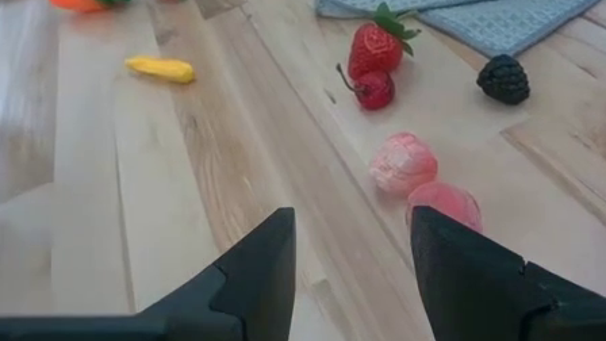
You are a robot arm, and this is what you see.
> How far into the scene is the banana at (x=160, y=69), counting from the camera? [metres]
Around 0.319 meters
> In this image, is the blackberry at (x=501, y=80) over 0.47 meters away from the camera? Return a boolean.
False
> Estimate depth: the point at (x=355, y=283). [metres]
Around 0.193 meters
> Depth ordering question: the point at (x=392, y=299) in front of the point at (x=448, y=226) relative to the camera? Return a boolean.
False
